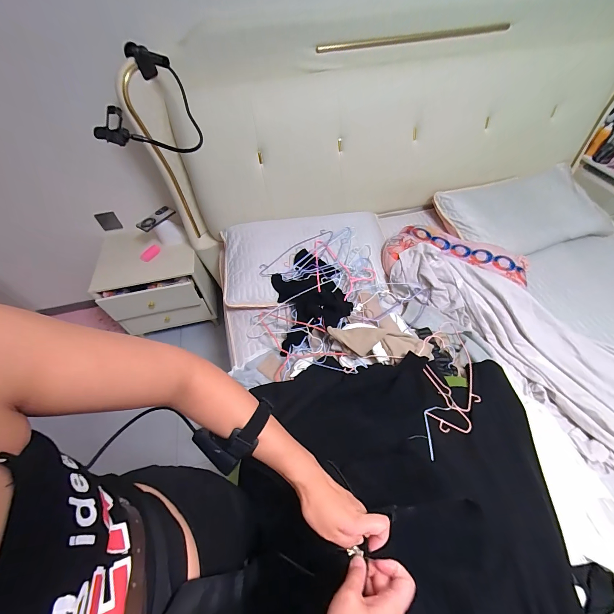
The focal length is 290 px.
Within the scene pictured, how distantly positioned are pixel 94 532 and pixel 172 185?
1196 mm

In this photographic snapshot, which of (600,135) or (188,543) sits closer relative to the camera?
(188,543)

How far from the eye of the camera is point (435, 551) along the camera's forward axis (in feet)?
1.81

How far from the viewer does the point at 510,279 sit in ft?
3.42

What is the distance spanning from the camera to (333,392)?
0.81 meters

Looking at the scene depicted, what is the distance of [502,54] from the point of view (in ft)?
3.95

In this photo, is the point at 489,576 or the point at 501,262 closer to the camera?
the point at 489,576

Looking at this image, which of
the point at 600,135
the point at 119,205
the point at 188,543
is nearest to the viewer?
the point at 188,543

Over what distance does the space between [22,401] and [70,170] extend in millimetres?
1443

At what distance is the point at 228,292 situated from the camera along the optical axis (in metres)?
1.11

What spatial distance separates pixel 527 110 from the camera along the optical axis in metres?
1.16

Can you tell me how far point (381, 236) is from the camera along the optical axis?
1381mm

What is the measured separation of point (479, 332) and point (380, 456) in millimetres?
642

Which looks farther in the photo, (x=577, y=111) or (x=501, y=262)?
(x=577, y=111)

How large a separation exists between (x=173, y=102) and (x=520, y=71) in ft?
4.70

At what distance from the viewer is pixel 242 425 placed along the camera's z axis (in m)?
0.36

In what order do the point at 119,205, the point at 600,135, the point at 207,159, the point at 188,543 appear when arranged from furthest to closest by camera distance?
1. the point at 600,135
2. the point at 119,205
3. the point at 207,159
4. the point at 188,543

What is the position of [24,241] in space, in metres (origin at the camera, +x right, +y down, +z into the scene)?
(-1.389, -0.319, 1.431)

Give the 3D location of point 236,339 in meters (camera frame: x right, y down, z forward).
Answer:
(-0.263, 0.121, 1.080)

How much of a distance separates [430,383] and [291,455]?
55.3 cm

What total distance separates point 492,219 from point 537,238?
0.20m

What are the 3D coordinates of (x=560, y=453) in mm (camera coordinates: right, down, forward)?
(653, 379, 753)

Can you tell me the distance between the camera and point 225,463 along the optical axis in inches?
15.30
